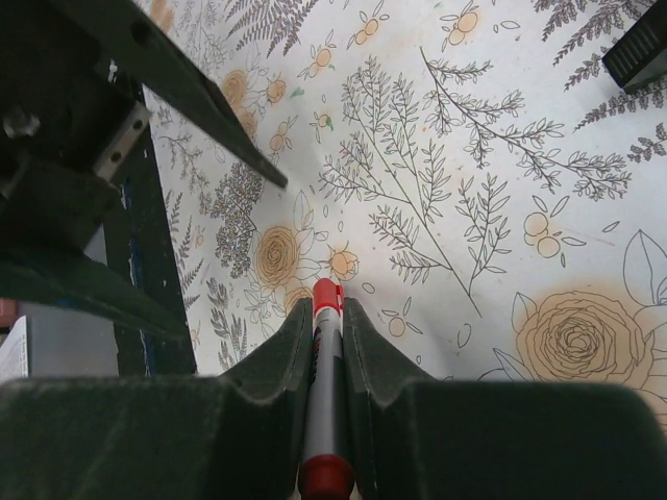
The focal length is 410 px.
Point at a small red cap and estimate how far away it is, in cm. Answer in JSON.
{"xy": [327, 294], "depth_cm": 18.4}
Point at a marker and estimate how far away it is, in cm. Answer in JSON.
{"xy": [325, 473], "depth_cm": 7.5}
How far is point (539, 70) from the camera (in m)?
0.17
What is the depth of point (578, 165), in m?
0.15
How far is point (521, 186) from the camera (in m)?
0.17
